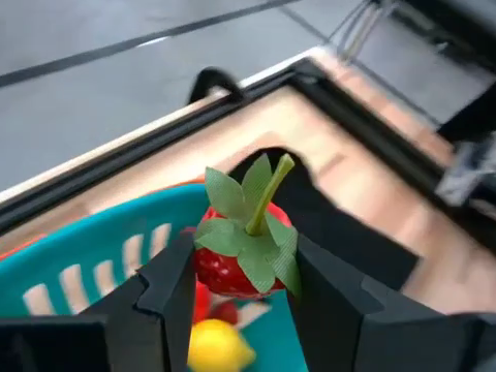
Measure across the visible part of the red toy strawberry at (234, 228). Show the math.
Real size ≈ 2.7 cm
Opposite edges: (197, 230), (290, 225)
Size in pixels = sqrt((290 - 197)^2 + (230 - 225)^2) = 93 px
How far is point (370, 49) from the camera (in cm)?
244.7
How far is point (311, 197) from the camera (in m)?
0.376
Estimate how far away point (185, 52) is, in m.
1.947
